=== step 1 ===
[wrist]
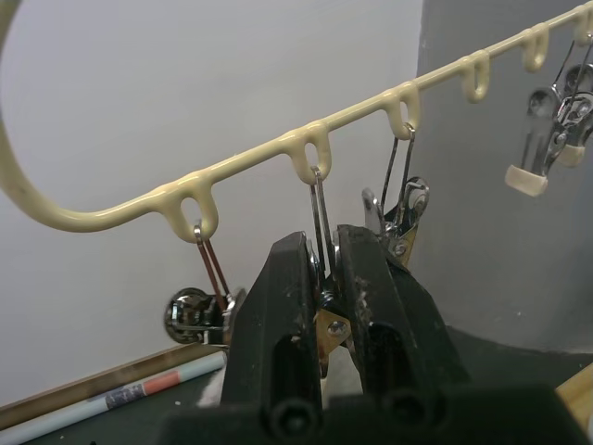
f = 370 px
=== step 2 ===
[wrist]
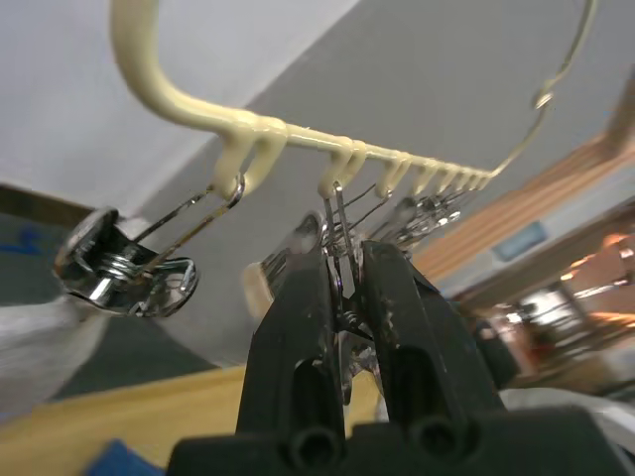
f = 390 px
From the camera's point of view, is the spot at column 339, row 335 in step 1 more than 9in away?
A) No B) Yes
A)
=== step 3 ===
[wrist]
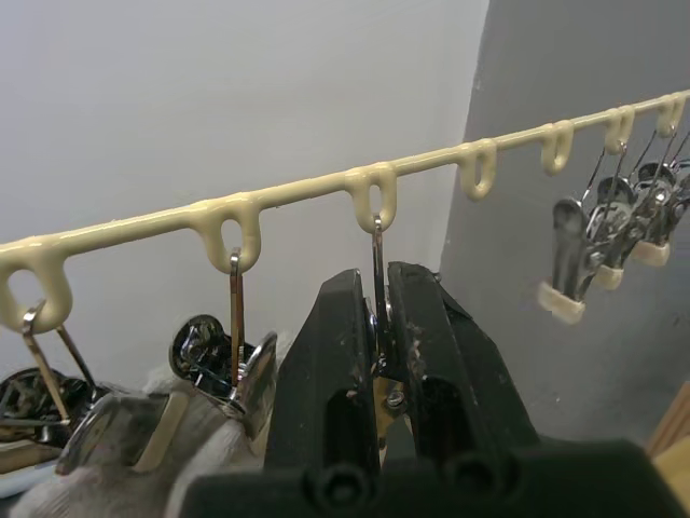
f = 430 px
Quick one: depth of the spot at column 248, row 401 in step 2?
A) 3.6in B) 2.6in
B)
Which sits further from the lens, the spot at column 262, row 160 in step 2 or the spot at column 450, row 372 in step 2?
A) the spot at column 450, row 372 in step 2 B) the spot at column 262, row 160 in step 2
B)
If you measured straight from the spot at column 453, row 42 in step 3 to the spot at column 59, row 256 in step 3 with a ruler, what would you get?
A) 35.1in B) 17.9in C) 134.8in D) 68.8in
A)
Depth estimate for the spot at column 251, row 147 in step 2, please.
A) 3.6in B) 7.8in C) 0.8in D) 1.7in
A)
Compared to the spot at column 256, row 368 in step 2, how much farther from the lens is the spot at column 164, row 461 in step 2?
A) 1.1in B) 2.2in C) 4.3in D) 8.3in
D)
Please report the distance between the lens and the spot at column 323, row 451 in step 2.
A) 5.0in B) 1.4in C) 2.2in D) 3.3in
C)
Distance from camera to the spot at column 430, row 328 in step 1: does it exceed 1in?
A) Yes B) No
A)
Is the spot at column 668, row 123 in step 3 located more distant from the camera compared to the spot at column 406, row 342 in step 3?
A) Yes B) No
A)
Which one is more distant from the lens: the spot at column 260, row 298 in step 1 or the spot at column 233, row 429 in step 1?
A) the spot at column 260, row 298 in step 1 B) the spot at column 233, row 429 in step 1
A)
